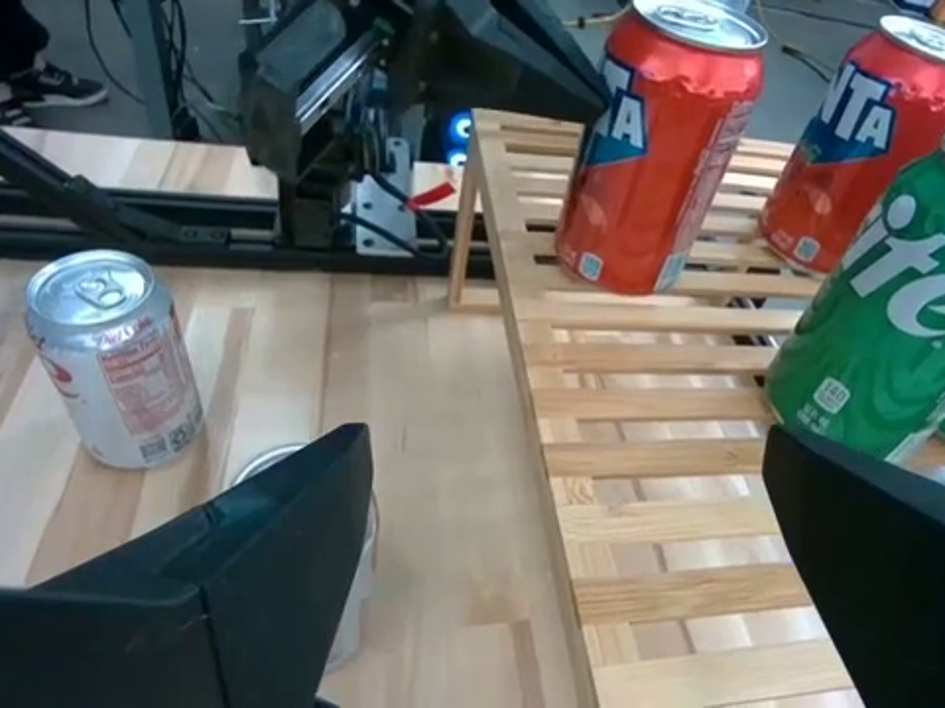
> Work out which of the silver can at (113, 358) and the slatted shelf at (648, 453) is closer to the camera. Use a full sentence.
Between the slatted shelf at (648, 453) and the silver can at (113, 358), the nearer to the camera turns out to be the slatted shelf.
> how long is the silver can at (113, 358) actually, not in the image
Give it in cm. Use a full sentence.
Judging from the image, the silver can at (113, 358) is about 12.9 cm long.
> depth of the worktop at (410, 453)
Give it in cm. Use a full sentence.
The worktop at (410, 453) lies at roughly 42.6 cm from the camera.
